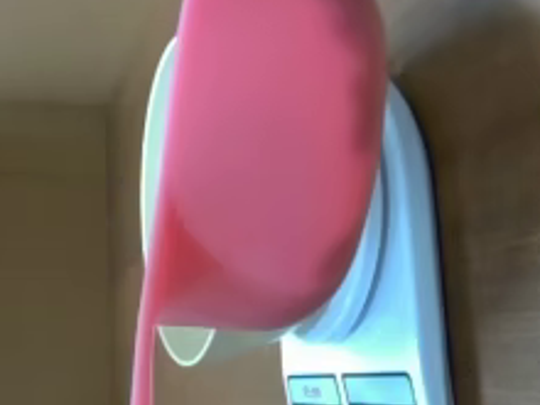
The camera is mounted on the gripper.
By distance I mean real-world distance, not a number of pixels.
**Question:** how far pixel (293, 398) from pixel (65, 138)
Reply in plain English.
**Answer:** About 79.1 cm.

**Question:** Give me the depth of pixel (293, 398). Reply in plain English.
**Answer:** The camera is 47.9 cm from pixel (293, 398).

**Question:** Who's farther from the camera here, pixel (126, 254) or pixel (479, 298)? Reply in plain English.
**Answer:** Probably pixel (126, 254).

